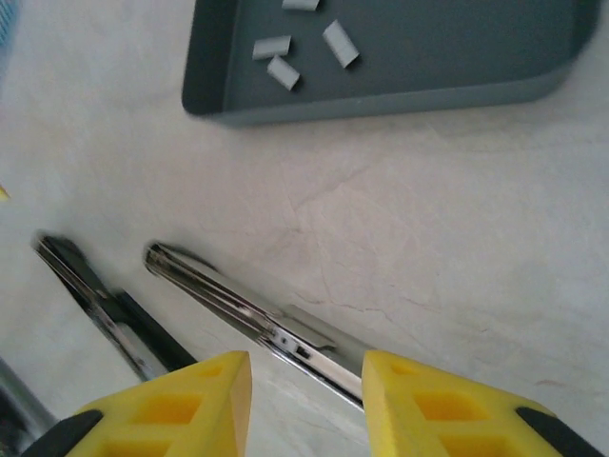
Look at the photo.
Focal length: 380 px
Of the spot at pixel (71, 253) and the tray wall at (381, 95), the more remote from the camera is the spot at pixel (71, 253).
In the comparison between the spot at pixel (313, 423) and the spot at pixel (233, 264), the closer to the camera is the spot at pixel (313, 423).
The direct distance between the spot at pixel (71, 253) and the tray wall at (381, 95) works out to 369mm.
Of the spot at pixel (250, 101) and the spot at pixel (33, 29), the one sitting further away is the spot at pixel (33, 29).
